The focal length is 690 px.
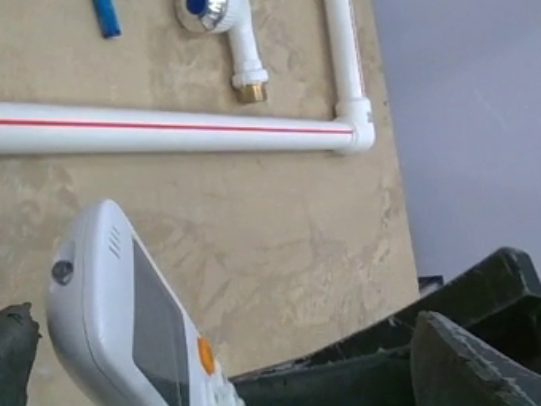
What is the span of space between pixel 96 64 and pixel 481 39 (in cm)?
51.0

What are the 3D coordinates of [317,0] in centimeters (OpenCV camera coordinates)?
(4.5, -19.3, 65.6)

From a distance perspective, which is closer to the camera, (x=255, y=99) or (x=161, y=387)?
(x=161, y=387)

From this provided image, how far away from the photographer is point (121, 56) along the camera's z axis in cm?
42.4

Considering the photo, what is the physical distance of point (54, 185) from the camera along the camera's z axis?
0.369 metres

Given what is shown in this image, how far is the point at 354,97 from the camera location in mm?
641

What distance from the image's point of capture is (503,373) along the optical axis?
10.5 cm

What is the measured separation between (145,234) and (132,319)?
0.274 meters

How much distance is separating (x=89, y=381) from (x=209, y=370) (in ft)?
0.198

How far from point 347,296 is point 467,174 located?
0.257 meters

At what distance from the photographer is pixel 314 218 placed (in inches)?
23.79

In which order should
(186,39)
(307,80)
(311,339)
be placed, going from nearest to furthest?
(186,39) < (311,339) < (307,80)

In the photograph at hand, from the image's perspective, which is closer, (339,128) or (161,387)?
(161,387)

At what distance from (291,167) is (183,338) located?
0.403 m

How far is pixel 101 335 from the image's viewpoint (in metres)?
0.141

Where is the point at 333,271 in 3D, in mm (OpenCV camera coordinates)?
(57, 62, 624)

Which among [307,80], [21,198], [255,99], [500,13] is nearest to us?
[21,198]

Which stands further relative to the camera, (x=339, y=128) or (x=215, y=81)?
(x=339, y=128)

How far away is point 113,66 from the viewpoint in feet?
1.370

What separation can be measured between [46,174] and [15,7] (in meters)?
0.090

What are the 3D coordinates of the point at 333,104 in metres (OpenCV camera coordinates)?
(0.060, -0.094, 0.658)

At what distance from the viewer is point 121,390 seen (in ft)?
0.481

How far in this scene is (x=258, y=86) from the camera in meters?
0.513
